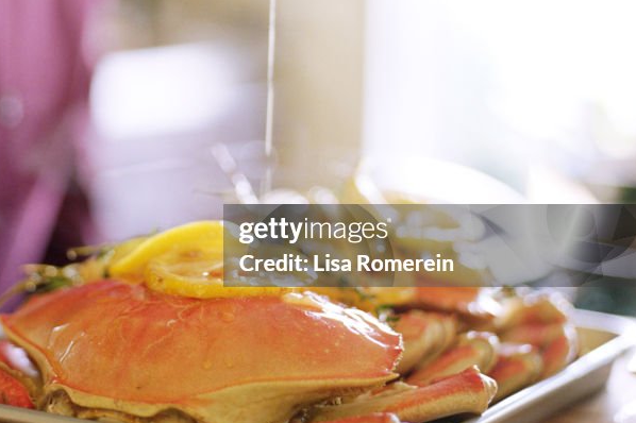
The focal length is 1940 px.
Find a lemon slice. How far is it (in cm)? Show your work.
Location: (185, 264)
Opposite edges: (115, 253), (294, 280)
Size in pixels = √((294 - 115)² + (280 - 253)²) = 181 px
True size ≈ 8.0 cm
Distance = focal length · true size / size in pixels = 1940 · 8.0 / 181 = 85.7 cm
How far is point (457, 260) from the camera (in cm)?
93.5
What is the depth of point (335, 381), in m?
0.74
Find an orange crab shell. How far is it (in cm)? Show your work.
Location: (202, 354)
Opposite edges: (6, 332), (395, 365)
Size in pixels = √((395 - 6)² + (365 - 332)²) = 390 px
True size ≈ 15.2 cm
Distance = focal length · true size / size in pixels = 1940 · 15.2 / 390 = 75.6 cm
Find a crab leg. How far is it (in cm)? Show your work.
Location: (421, 399)
Opposite edges: (312, 417), (492, 390)
Size in pixels = √((492 - 312)² + (417 - 390)²) = 182 px
True size ≈ 7.2 cm
Distance = focal length · true size / size in pixels = 1940 · 7.2 / 182 = 76.7 cm
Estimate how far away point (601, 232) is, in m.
1.08
